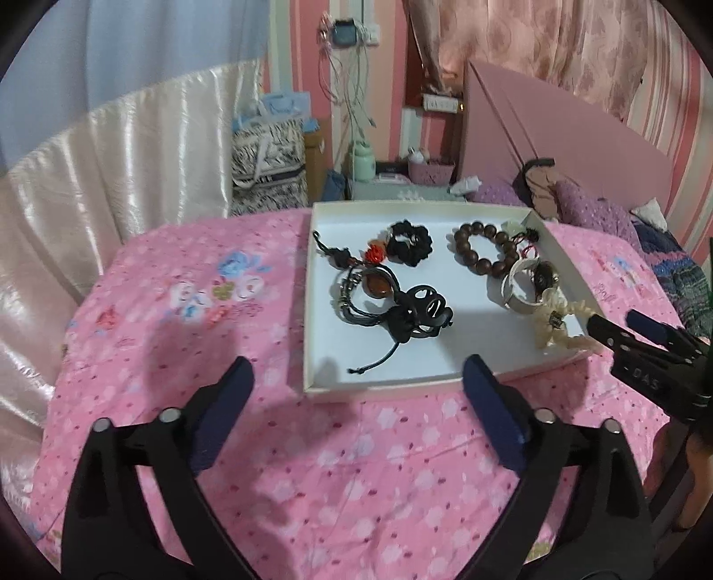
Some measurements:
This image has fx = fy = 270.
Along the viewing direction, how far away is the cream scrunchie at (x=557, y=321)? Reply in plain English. The cream scrunchie at (x=557, y=321) has a depth from the camera of 22.5 cm.
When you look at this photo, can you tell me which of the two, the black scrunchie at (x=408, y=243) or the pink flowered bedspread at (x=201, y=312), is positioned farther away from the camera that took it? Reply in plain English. In terms of distance to the camera, between the black scrunchie at (x=408, y=243) and the pink flowered bedspread at (x=201, y=312) the larger belongs to the black scrunchie.
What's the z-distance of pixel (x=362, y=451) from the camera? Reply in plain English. Pixel (x=362, y=451) has a depth from the camera of 18.1 cm.
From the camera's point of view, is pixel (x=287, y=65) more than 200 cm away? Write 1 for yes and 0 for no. 0
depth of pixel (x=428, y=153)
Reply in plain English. The estimated depth of pixel (x=428, y=153) from the camera is 105.3 cm.
